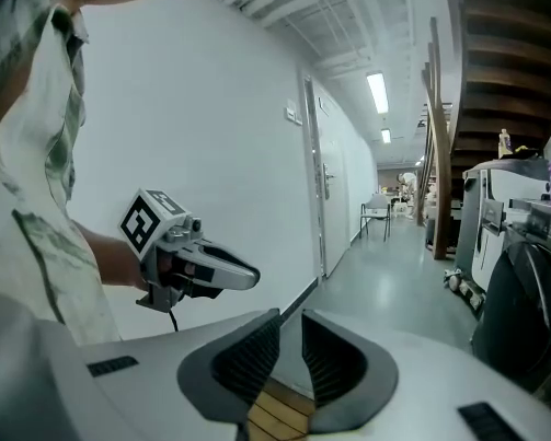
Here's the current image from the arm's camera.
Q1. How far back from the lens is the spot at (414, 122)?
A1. 9.6 ft.

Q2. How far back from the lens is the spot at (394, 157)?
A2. 12.3 ft.

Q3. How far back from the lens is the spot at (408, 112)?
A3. 8.8 ft.

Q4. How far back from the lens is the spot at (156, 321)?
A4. 1.8 ft.

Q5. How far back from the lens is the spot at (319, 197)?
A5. 5.1 ft.

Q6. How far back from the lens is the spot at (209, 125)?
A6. 2.4 ft.

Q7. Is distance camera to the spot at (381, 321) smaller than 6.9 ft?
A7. yep

